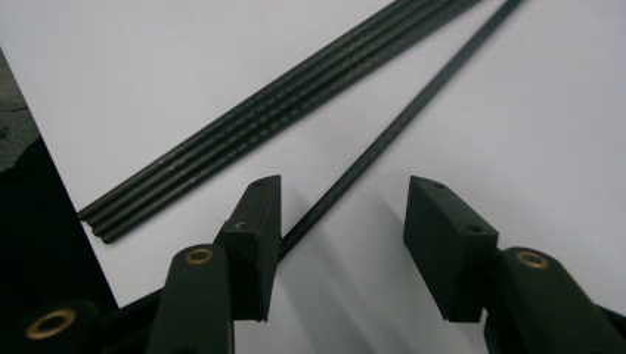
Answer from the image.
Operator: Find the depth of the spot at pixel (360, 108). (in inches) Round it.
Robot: 5 in.
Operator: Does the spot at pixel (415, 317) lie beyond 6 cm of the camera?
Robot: Yes.
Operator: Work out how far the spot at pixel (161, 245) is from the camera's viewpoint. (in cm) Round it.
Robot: 12 cm.
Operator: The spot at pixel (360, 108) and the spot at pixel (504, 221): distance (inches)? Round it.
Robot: 3 in.
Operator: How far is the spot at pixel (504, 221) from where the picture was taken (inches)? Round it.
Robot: 4 in.
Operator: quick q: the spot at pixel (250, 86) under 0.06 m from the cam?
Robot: No.
